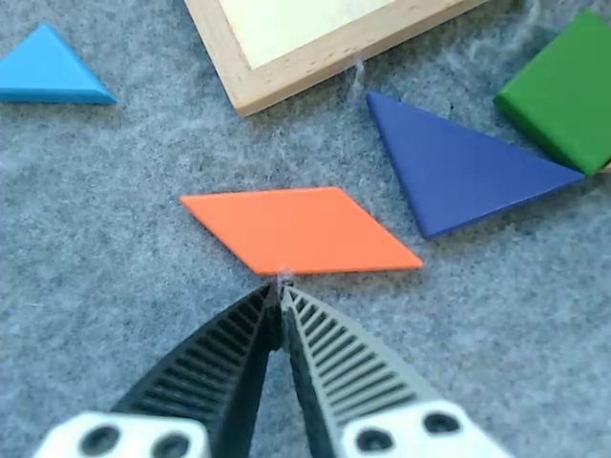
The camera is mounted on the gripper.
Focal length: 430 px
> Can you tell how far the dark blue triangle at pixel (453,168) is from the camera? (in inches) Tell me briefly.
4.8 inches, roughly.
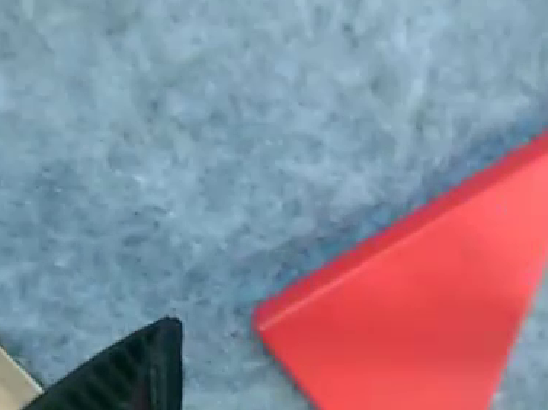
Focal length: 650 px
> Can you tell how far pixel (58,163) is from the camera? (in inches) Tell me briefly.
4.7 inches, roughly.
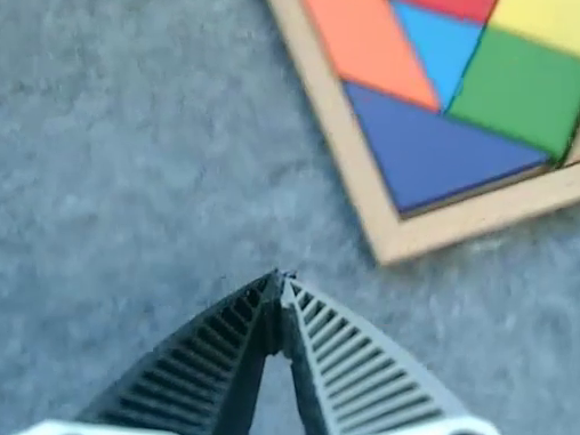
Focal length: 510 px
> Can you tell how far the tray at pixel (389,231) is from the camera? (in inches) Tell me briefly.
5.8 inches, roughly.
